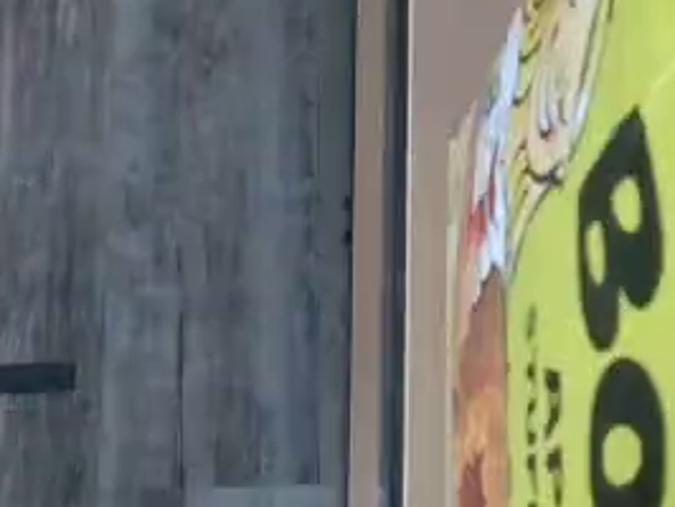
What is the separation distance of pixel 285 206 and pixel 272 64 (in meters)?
0.10

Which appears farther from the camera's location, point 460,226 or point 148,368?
point 148,368

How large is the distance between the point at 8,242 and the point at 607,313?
91.1cm

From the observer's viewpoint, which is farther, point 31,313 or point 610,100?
point 31,313

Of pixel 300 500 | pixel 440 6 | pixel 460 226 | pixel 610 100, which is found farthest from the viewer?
pixel 300 500

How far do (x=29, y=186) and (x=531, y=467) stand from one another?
2.914 feet

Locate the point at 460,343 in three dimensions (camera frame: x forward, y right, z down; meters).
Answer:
(0.245, 0.020, 0.014)

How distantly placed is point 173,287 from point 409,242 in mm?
746

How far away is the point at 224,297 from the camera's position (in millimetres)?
1021

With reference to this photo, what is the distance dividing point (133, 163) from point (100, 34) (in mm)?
93

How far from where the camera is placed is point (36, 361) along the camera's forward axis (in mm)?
1009

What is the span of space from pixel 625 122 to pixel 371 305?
2.635 feet

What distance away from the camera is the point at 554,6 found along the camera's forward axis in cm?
18.7

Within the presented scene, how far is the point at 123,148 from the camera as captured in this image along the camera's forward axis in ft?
3.43

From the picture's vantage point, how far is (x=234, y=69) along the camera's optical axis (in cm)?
106.0

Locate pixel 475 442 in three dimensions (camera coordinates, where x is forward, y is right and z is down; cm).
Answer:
(22.4, 2.0, 2.8)

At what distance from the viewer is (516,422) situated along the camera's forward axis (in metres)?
0.19

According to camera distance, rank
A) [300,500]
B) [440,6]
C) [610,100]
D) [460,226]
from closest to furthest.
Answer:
[610,100], [460,226], [440,6], [300,500]

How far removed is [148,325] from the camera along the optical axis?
3.333ft

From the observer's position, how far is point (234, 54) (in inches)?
41.85

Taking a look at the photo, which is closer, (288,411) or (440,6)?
(440,6)

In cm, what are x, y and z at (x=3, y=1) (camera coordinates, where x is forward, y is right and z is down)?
(106.8, -22.0, -16.8)

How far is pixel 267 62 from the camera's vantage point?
3.484ft
